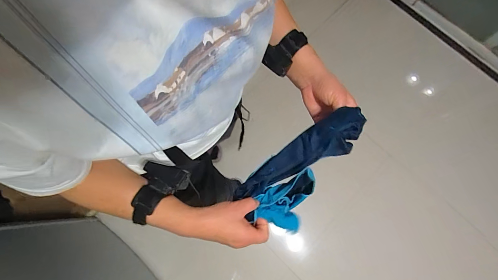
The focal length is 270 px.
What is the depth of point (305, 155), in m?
0.439
